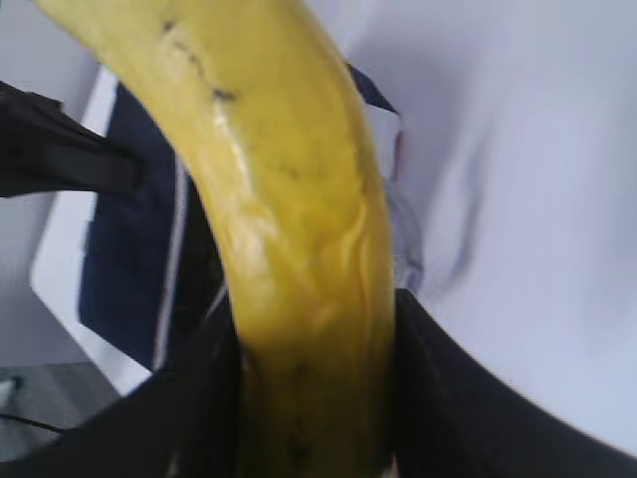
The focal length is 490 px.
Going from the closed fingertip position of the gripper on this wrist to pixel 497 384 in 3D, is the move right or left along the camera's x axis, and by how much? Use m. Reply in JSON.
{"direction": "right", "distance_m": 0.029}

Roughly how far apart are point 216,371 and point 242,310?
0.011m

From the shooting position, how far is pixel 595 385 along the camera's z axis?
325mm

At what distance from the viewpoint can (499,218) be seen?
0.381 metres

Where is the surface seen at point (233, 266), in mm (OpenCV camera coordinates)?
(-16, 8, 86)

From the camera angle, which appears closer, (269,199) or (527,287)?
(269,199)

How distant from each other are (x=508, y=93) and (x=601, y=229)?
12.8cm

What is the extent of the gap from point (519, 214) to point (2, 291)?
2.608ft

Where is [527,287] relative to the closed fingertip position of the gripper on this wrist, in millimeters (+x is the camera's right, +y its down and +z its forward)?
(152, 23, 239)

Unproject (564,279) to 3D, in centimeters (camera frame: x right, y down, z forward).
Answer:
(17.2, 4.1, 34.6)

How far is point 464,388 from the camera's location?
76mm

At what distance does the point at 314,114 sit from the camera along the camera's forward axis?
3.19 inches

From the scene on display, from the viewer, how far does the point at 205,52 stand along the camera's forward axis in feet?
0.257

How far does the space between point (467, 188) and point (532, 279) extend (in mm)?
88

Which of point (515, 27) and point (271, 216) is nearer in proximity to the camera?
point (271, 216)

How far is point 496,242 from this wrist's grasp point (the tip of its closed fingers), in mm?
292

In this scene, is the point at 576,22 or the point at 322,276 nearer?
the point at 322,276

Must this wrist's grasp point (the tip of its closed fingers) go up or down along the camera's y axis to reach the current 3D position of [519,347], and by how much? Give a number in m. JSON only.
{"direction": "down", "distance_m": 0.066}

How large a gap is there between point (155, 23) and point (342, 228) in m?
0.045

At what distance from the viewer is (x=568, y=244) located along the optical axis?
349 mm

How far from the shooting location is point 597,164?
1.133 feet

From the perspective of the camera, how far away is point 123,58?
3.30 inches

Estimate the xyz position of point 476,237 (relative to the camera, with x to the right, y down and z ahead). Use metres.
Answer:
(0.123, 0.013, 0.387)

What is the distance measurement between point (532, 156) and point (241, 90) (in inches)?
13.50

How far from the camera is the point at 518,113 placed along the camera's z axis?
0.385 metres
